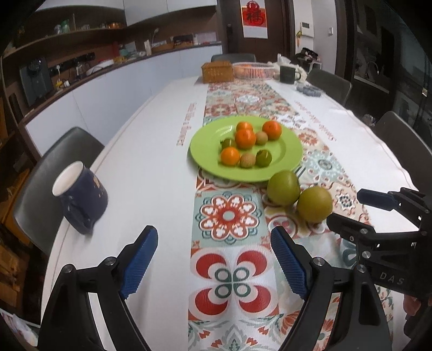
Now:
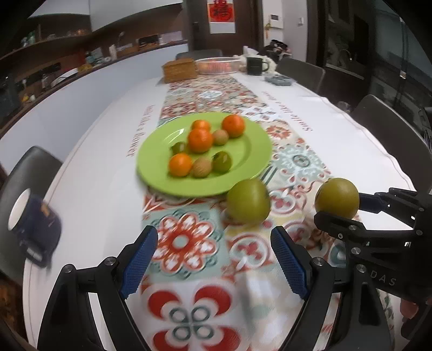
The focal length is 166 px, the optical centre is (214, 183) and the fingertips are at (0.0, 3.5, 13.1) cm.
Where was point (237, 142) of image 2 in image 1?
[275, 144]
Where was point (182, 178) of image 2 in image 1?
[231, 167]
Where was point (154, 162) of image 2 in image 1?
[206, 152]
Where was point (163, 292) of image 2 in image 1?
[211, 255]
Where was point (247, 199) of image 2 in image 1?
[284, 185]
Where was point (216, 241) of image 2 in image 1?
[257, 217]
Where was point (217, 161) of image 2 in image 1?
[260, 156]
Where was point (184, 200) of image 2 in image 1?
[232, 184]
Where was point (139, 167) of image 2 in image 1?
[192, 155]
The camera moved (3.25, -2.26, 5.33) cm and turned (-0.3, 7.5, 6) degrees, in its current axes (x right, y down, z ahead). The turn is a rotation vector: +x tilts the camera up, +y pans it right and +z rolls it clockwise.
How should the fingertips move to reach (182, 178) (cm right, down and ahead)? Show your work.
In image 1: (231, 167)
Lens distortion: small
With the camera's turn undone = (231, 167) rotated by (0.3, -7.5, -6) degrees = (207, 166)
Parallax in x = 207 − 182 = 25 px
Pixels from centre = 207 − 214 = -7 px
Depth = (focal length × move right − pixels from centre × move ahead) ÷ parallax = (166 × 3.25 − (-7) × 5.33) ÷ 25 = (539.5 − (-37.31)) ÷ 25 = 576.81 ÷ 25 = 23.1 cm
Right of the camera = (x − centre x) × depth ÷ focal length = (182 − 214) × 23.1 ÷ 166 = -4.5 cm
Down from the camera = (y − centre y) × depth ÷ focal length = (178 − 183) × 23.1 ÷ 166 = -0.7 cm
From the fingertips = (right, down, depth) − fingertips = (-4.5, -0.7, 23.1) − (0.0, 3.5, 13.1) = (-4.5, -4.2, 10.0) cm
Between the fingers? no
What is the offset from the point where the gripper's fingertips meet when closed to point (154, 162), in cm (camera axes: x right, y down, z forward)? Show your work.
In image 1: (206, 152)
Lens distortion: too large to triangulate
Estimated depth ≈ 25.1 cm
Right of the camera ≈ -9.5 cm
Down from the camera ≈ -3.4 cm
From the fingertips = (right, down, depth) − fingertips = (-9.5, -3.4, 25.1) − (0.0, 3.5, 13.1) = (-9.5, -6.9, 12.0) cm
Between the fingers? no
